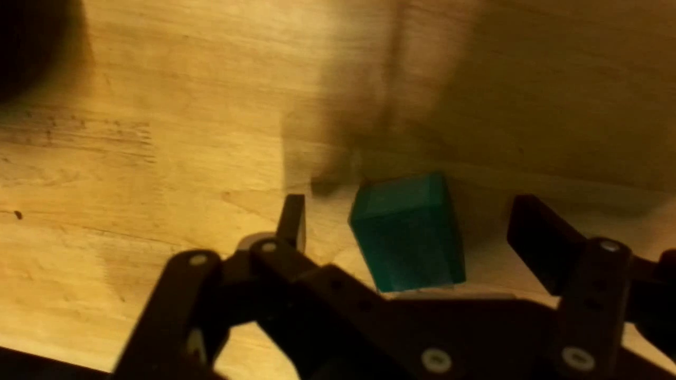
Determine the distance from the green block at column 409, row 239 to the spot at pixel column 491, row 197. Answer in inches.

1.9 in or so.

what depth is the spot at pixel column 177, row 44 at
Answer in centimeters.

About 16.9 cm from the camera.

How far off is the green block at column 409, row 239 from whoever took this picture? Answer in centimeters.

Approximately 15.1 cm.

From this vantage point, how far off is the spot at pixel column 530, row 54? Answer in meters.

Approximately 0.143 m.

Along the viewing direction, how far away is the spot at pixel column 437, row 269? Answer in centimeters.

Roughly 15.5 cm.

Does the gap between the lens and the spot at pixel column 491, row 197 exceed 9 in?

nope

